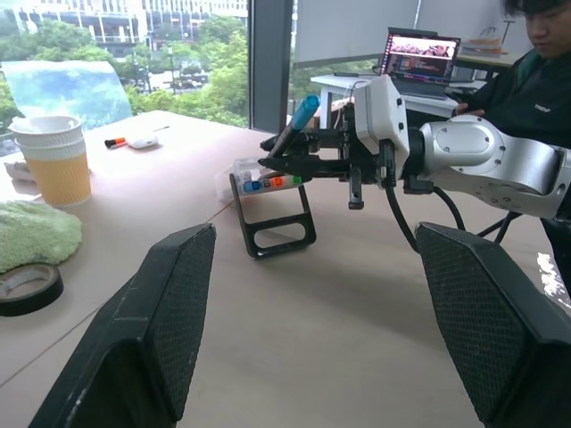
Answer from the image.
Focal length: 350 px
the pen holder at x=272, y=211 depth estimate: 440 millimetres
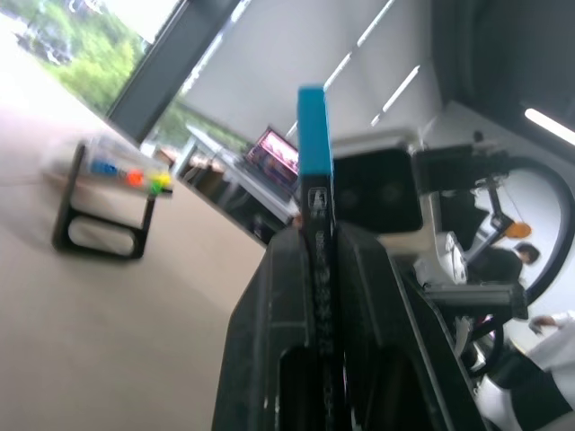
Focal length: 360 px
the cap at x=313, y=135 depth estimate: 105 millimetres
